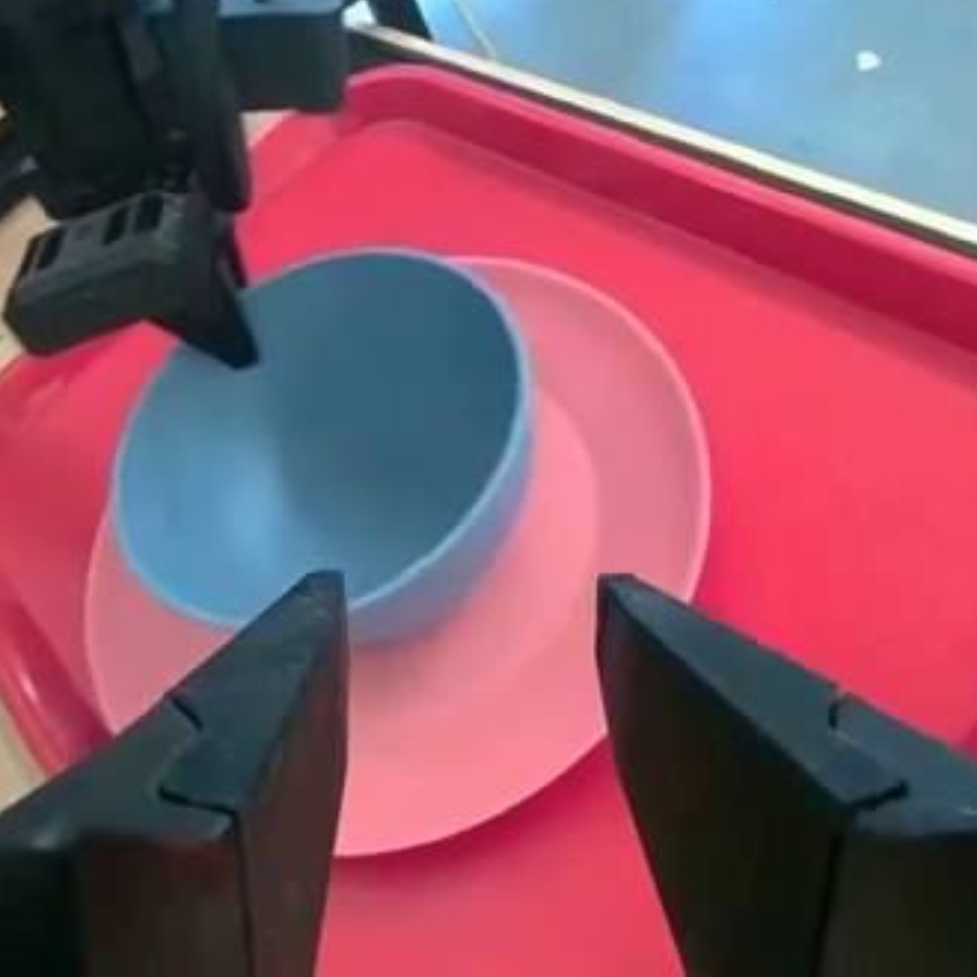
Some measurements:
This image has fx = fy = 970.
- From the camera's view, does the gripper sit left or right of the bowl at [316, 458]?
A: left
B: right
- B
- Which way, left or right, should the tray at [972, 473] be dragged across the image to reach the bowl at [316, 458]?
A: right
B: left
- B
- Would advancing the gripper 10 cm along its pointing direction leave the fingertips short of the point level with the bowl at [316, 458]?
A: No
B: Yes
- B
